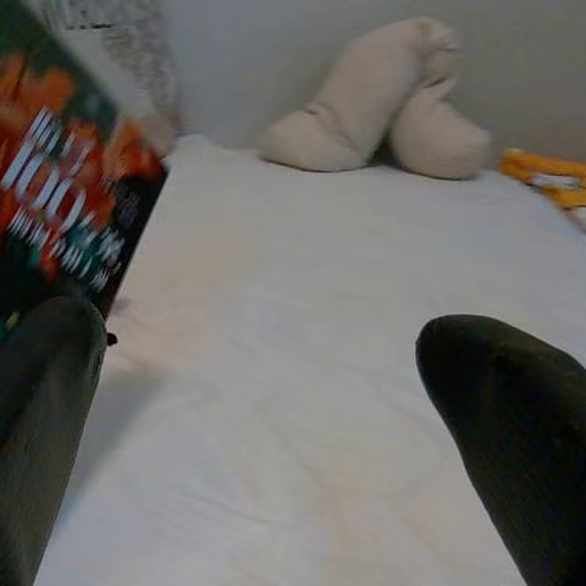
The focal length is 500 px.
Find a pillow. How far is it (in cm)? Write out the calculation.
Location: (436, 151)
Edge pixels: (410, 99), (464, 177)
Apparent size = √((464 − 410)² + (177 − 99)²) = 95 px
True size ≈ 19.0 cm
Distance = focal length × true size ÷ apparent size = 500 × 19.0 ÷ 95 = 100.0 cm
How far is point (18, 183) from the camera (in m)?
0.236
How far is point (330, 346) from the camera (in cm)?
46.0
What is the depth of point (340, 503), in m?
0.303
